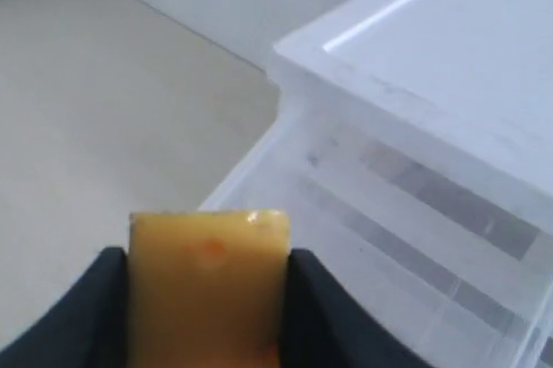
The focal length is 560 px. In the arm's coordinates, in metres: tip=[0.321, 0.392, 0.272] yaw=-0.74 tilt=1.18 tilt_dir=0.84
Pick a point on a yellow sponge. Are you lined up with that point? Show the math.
Yellow sponge: at (205, 333)
Going straight down, the gripper lands at: (207, 289)
Error right in the picture ≈ 0.000 m
Error up in the picture ≈ -0.012 m
Picture right, in the arm's axes = (cos(yaw), sin(yaw)) = (cos(-0.74), sin(-0.74)) = (0.738, -0.674)
Picture up, in the arm's axes = (-sin(yaw), cos(yaw)) = (0.674, 0.738)
Move = error right × picture right + error up × picture up = 0.000 × (0.738, -0.674) + (-0.012) × (0.674, 0.738) = (-0.008, -0.009) m
Target = tip + move = (0.321, 0.392) + (-0.008, -0.009) = (0.313, 0.383) m
Distance to move = √((-0.008)² + (-0.009)²) = 0.012 m
Lined up (within 0.02 m)? 0.012 < 0.02, so yes
